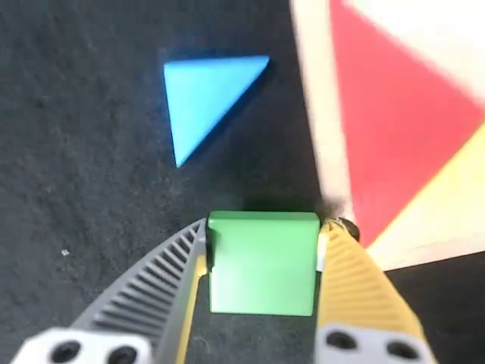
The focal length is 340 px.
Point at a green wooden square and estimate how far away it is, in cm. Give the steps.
Pixel: (263, 272)
Opposite edges: (213, 262), (315, 264)
Apparent span = sqrt((315 - 213)^2 + (264 - 262)^2) = 102 px
Physical span: about 3.7 cm
Distance = focal length * physical span / apparent span = 340 * 3.7 / 102 = 12.3 cm
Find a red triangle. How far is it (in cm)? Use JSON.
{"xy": [406, 119], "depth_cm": 12.1}
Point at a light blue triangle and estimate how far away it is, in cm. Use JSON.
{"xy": [204, 87], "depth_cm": 11.6}
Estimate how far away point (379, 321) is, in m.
0.08
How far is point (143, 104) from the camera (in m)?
0.13
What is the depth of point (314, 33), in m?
0.11
